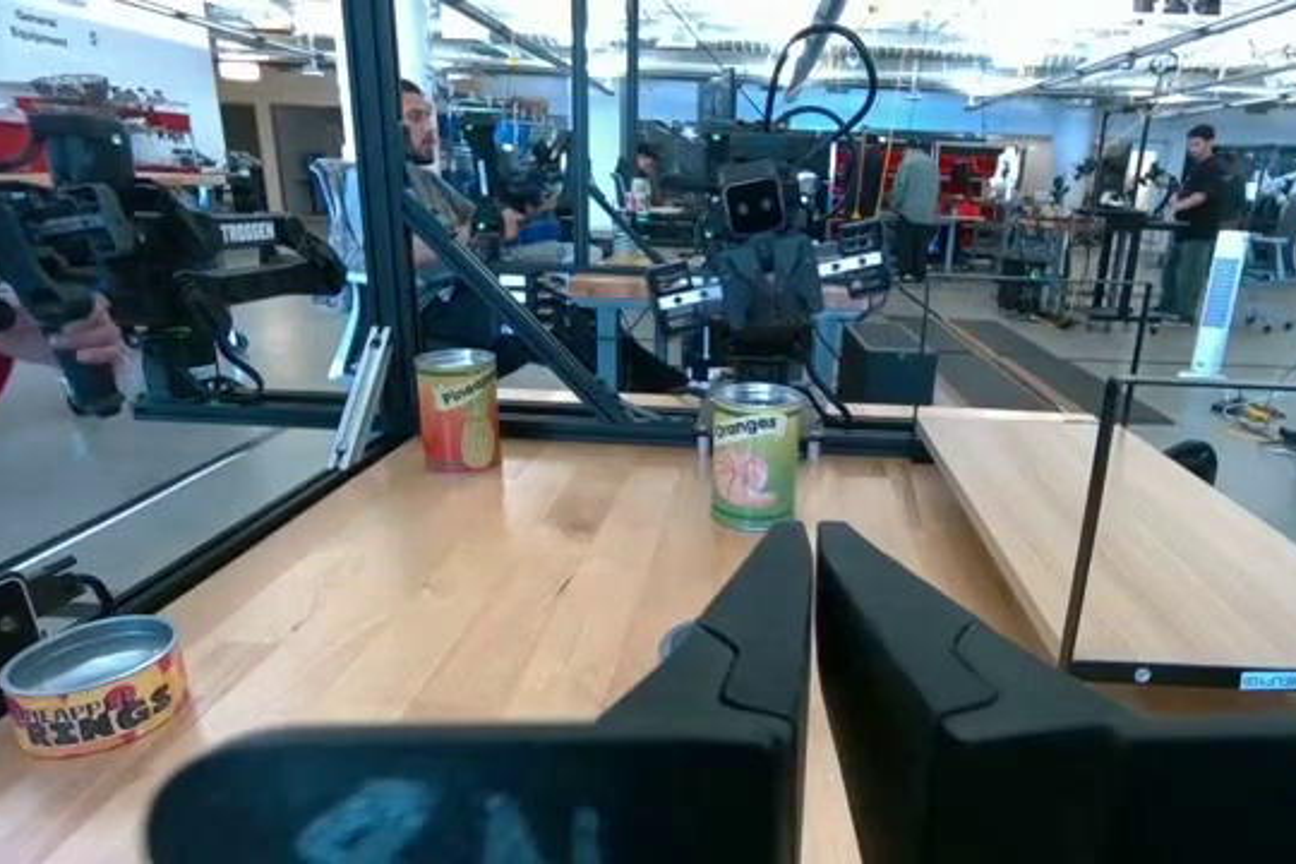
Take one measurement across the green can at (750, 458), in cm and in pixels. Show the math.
True span ≈ 6.2 cm
Endpoints: (714, 458), (795, 458)
Span in pixels = 795 − 714 = 81 px
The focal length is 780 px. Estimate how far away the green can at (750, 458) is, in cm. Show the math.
Depth = focal length × true span ÷ span in pixels = 780 × 6.2 ÷ 81 = 59.7 cm
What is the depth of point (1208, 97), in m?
4.727
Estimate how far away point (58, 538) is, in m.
2.389
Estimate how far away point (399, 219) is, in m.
0.740
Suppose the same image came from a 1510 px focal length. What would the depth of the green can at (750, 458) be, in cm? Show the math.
Depth = focal length × true span ÷ span in pixels = 1510 × 6.2 ÷ 81 = 115.6 cm
